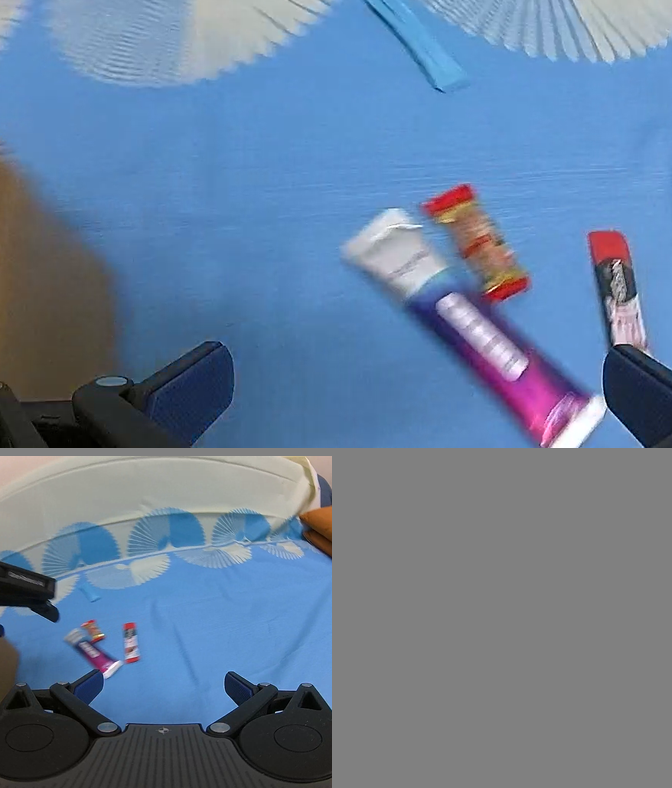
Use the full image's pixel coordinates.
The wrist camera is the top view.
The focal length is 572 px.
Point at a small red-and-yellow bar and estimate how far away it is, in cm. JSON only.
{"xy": [476, 250], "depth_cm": 30.4}
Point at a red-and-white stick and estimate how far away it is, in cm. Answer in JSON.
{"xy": [621, 296], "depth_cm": 29.8}
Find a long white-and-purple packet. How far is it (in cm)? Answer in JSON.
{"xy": [476, 334], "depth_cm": 28.1}
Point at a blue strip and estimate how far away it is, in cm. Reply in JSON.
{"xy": [415, 43], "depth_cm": 38.0}
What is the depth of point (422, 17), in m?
0.394
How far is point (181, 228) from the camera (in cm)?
31.0
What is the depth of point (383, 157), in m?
0.338
